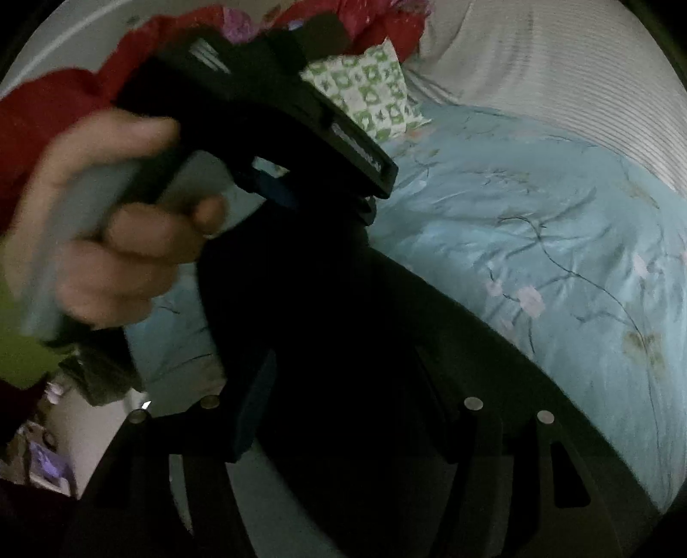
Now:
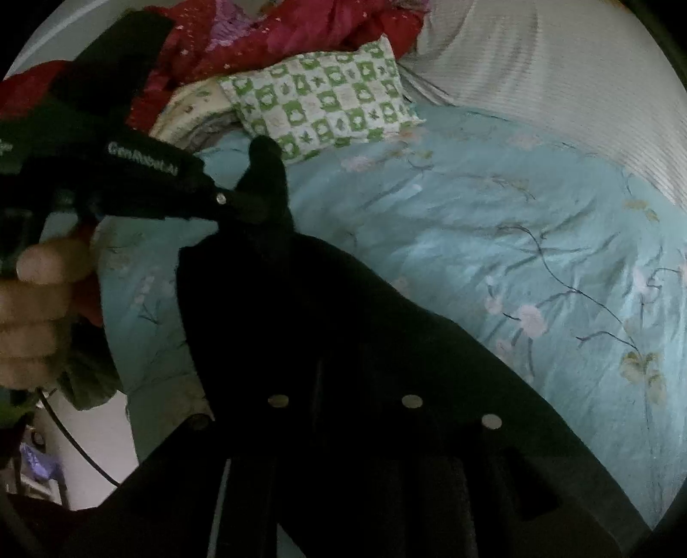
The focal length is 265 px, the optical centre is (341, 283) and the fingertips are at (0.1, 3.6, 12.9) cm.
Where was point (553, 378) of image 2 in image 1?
[553, 355]
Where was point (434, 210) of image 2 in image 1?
[439, 204]
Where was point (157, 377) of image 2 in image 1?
[177, 362]
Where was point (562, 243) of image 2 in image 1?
[562, 231]
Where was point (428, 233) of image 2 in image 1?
[433, 224]
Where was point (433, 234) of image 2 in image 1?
[437, 225]
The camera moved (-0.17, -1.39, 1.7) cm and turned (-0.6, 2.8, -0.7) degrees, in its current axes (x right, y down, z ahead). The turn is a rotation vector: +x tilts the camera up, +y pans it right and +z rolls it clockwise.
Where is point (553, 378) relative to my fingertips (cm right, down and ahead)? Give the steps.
In image 1: (553, 355)
Lens distortion: too large to triangulate
Depth by eye ≈ 12.9 cm
Right of the camera ≈ 14.6 cm
Down from the camera ≈ 6.6 cm
Offset = (right, down, depth) − fingertips = (14.6, 6.6, 12.9) − (0.1, 3.6, 12.9) = (14.5, 3.0, 0.0) cm
Between the fingers? no
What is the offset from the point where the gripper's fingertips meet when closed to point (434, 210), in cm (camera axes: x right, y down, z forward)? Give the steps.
In image 1: (439, 204)
Lens distortion: small
Corrected for the turn = (439, 204) rotated by (0.6, -2.8, 0.7) degrees = (426, 203)
Shift in x = 426 − 434 = -8 px, too small to triangulate
Depth by eye ≈ 26.7 cm
Right of the camera ≈ 10.1 cm
Down from the camera ≈ -7.8 cm
Offset = (right, down, depth) − fingertips = (10.1, -7.8, 26.7) − (0.1, 3.6, 12.9) = (10.0, -11.4, 13.8) cm
Between the fingers? no
